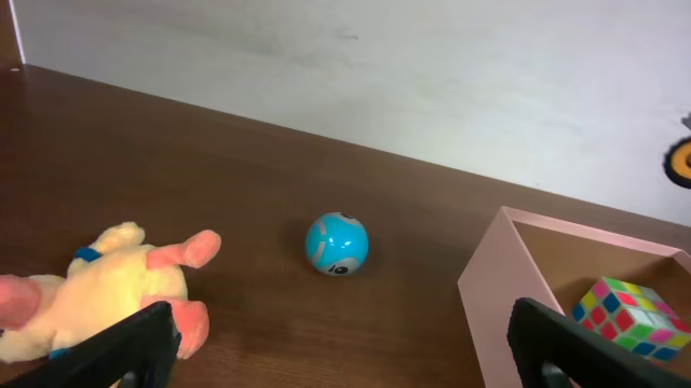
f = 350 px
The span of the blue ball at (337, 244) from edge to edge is 0.06 m.
